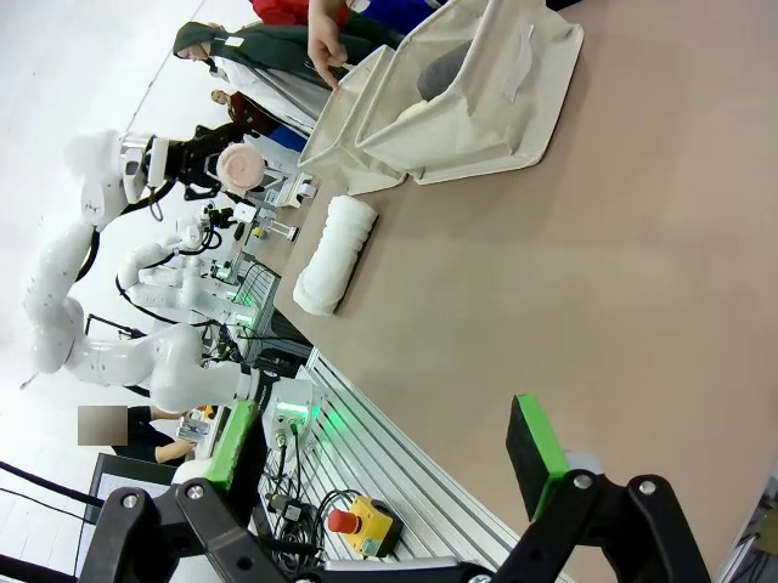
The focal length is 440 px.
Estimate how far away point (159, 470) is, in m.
1.173
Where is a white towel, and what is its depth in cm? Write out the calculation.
Pixel: (322, 282)
Opposite edges: (309, 313), (357, 201)
Span in the image = √((357 - 309)² + (313 - 201)²) = 122 px
Real span ≈ 20.7 cm
Distance from the camera = focal length · real span / span in the image = 440 · 20.7 / 122 = 74.7 cm
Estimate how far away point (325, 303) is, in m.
0.733
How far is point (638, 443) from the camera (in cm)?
24.7
